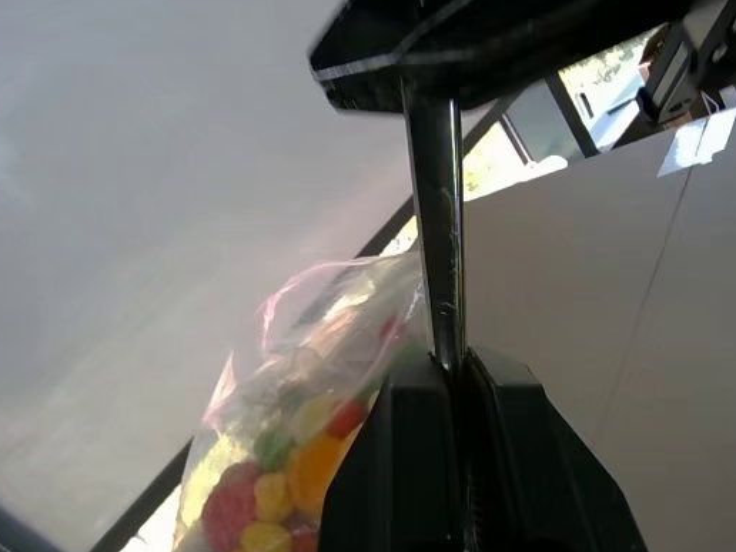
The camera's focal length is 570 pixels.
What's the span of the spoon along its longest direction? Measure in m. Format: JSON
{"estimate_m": 0.040}
